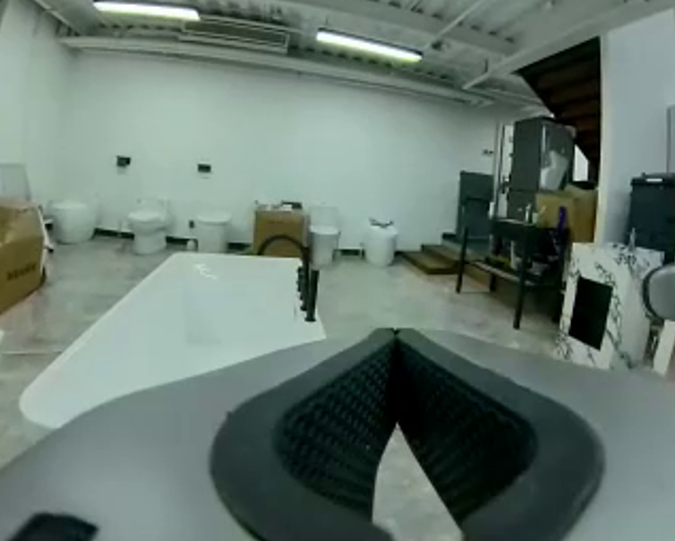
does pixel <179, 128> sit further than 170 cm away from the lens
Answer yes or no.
Yes
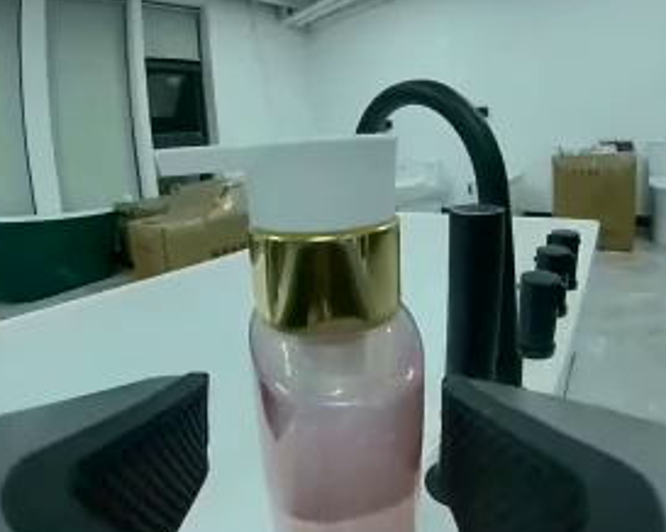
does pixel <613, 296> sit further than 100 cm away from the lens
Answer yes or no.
Yes
